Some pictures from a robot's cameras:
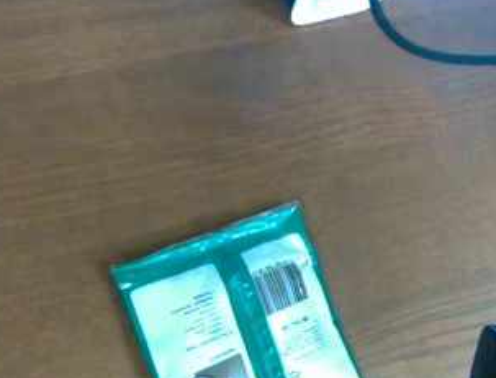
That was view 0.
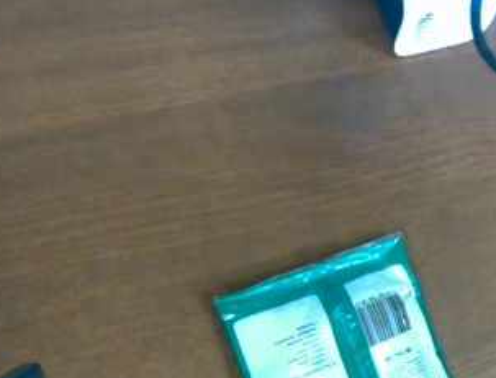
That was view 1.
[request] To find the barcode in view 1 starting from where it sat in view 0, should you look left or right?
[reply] Right.
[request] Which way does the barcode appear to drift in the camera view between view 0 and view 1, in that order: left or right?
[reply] Right.
